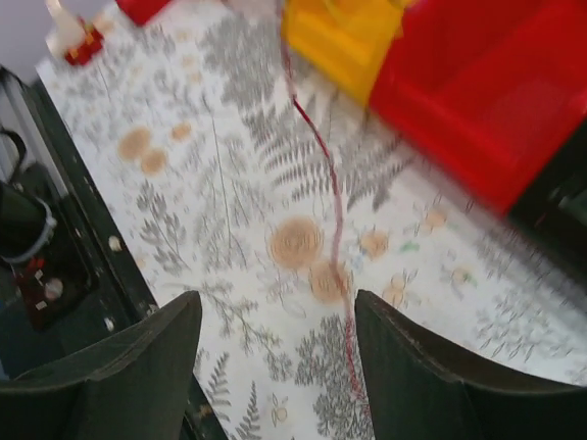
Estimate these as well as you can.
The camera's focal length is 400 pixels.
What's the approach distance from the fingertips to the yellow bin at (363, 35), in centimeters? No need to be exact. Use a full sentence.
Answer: Projected onto the approach axis, the distance from the fingertips to the yellow bin at (363, 35) comes to 28 cm.
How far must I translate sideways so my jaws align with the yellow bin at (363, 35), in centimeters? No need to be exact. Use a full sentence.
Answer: The lateral offset of the yellow bin at (363, 35) from the gripper fingertips is 7 cm to the right.
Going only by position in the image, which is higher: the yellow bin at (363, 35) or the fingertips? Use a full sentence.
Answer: The yellow bin at (363, 35) is higher in the image.
